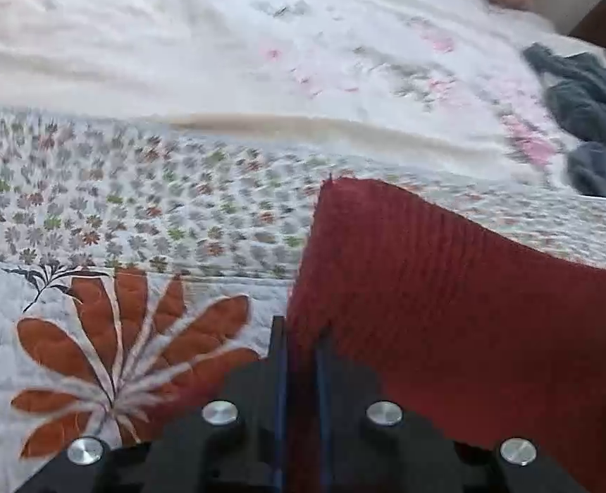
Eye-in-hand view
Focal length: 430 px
**Question:** Next, the distance between the bed at column 129, row 17 and point column 497, row 20. Use m. Return JSON.
**Answer:** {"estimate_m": 1.024}

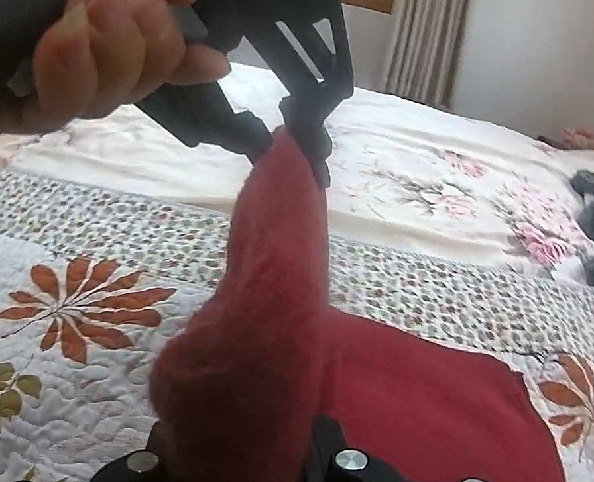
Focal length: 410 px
**Question:** Next, the distance between the dark red fleece cloth at column 437, row 411 and point column 155, row 158. Use m. Return JSON.
**Answer:** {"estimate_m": 0.597}

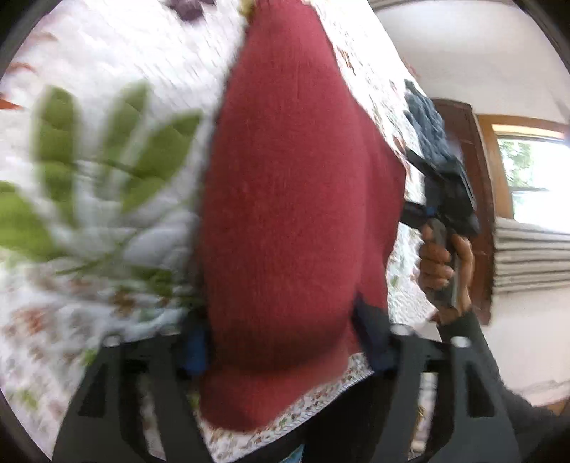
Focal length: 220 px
**Question:** Next, the distance between point column 406, row 74 and the blue cloth at column 425, row 120. Use m. Return JSON.
**Answer:** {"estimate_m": 0.440}

